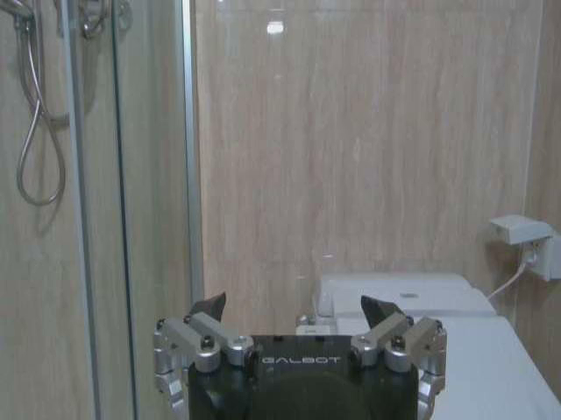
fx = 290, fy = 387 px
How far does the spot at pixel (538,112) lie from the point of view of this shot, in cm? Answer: 89.4 centimetres
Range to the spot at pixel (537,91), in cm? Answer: 89.2 centimetres
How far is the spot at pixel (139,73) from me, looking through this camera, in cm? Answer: 63.8 centimetres
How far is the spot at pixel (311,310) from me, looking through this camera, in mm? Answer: 954 millimetres
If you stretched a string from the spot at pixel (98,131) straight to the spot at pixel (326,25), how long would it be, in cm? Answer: 68.2 centimetres
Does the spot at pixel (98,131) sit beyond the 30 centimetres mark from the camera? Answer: yes
